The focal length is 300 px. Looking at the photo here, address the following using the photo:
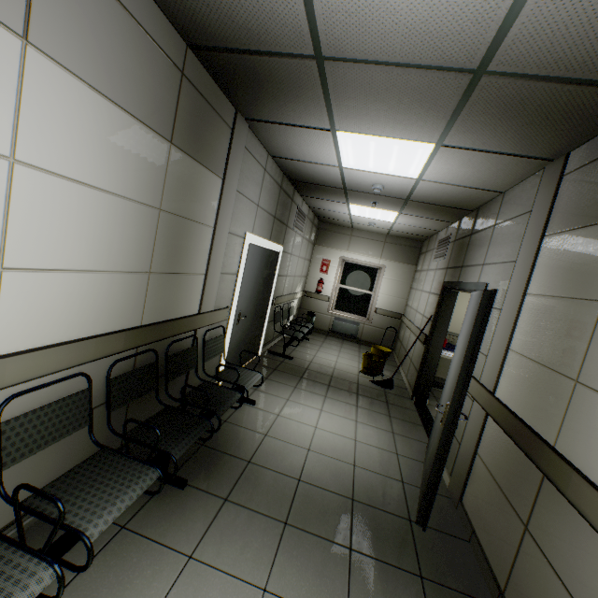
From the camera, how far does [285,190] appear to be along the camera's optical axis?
5145 mm

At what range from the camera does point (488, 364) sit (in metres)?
2.89

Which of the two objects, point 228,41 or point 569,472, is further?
point 228,41

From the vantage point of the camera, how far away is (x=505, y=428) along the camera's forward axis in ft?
7.60

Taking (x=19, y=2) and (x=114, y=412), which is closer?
(x=19, y=2)

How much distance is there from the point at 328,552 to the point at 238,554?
0.63 meters

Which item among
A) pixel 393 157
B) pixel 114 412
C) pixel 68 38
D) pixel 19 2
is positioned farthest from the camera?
pixel 393 157

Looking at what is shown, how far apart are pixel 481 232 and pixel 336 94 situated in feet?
9.24

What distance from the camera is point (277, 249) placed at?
17.7 feet

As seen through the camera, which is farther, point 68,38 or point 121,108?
point 121,108

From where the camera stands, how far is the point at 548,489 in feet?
5.98

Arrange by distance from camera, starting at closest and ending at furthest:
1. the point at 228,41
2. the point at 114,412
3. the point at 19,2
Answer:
the point at 19,2 → the point at 228,41 → the point at 114,412

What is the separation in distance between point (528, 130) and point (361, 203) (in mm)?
3428

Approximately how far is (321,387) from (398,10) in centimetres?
460

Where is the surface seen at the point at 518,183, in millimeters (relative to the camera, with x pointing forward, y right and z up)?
(3264, 2392, 1260)

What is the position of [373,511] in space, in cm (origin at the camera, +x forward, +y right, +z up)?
(258, 64, -184)

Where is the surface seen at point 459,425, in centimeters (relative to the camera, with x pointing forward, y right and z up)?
(326, 174, -138)

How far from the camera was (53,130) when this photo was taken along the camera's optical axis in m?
1.47

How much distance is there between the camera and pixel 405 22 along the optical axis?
1.58m

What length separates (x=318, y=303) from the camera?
9188 mm

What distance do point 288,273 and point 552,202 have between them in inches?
191

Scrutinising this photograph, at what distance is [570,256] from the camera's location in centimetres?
214

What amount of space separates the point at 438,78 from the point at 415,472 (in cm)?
360
